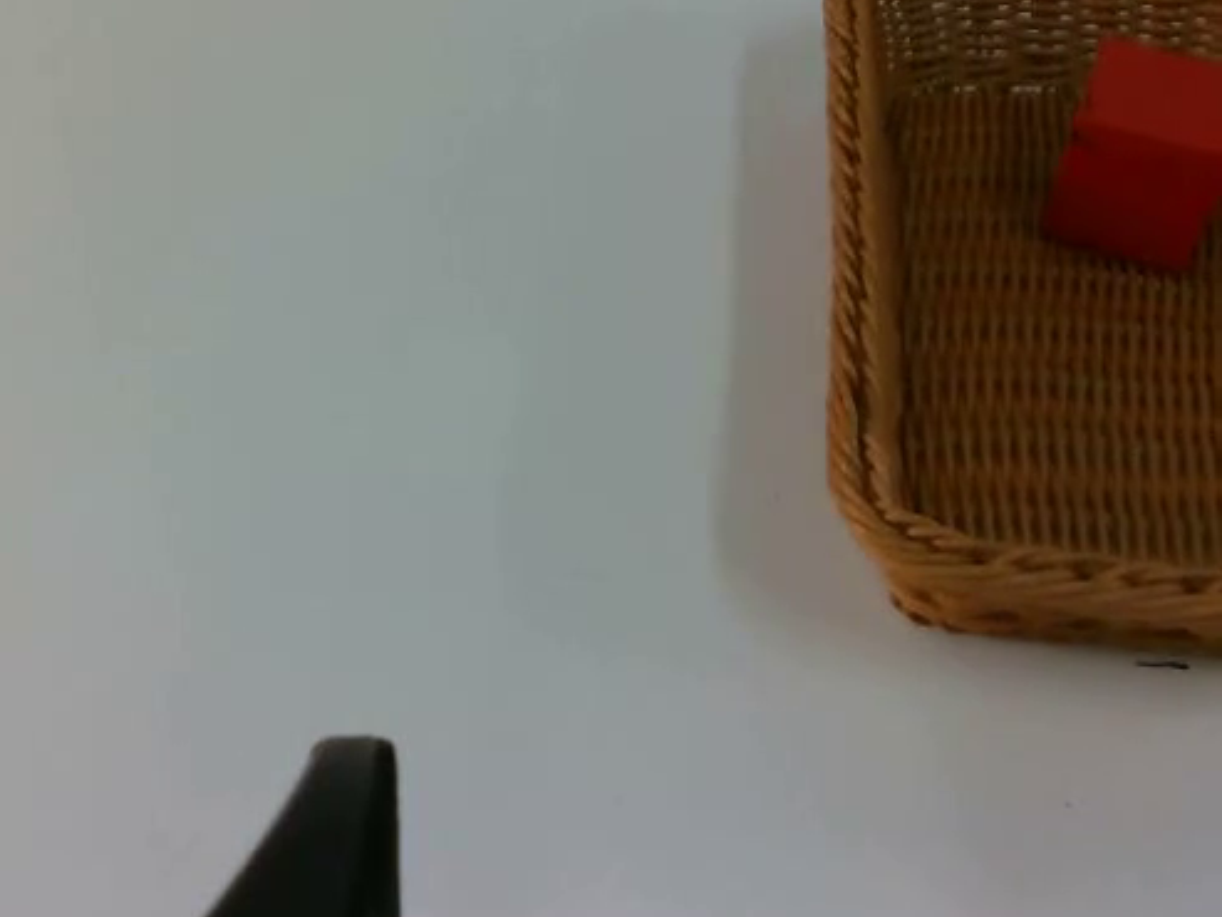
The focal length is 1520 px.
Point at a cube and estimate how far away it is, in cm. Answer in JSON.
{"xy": [1136, 159], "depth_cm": 48.4}
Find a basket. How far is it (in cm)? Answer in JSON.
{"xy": [851, 296], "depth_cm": 44.9}
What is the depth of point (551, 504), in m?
0.484
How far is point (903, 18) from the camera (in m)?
0.570
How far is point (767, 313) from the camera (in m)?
0.532
